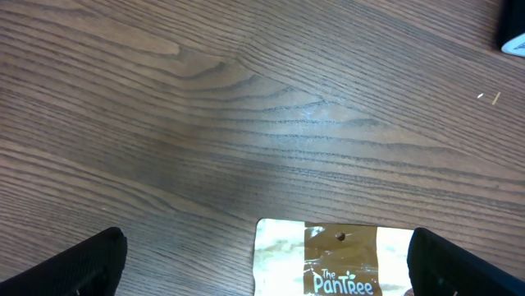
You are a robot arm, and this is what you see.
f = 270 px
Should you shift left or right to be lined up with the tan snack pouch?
Right
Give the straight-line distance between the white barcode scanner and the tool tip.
297 millimetres
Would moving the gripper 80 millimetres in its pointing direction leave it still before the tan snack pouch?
Yes
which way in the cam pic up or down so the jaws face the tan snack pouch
Down
